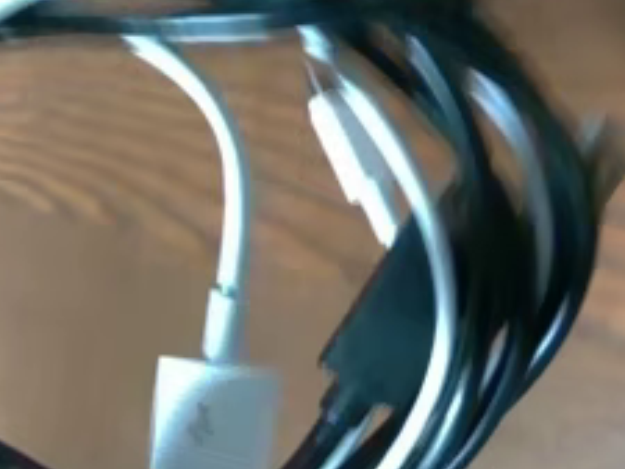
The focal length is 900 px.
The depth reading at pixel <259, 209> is 36.8 centimetres.
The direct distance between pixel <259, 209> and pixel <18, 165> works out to 22.2 centimetres.
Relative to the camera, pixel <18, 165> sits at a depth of 53.1 centimetres.
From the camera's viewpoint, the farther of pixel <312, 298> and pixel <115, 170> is pixel <115, 170>.
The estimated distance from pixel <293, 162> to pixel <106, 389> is 15.8 centimetres.
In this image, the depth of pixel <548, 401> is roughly 26.2 centimetres.
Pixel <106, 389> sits 43.7 centimetres from the camera.
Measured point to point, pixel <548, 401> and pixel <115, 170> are 26.6 centimetres apart.
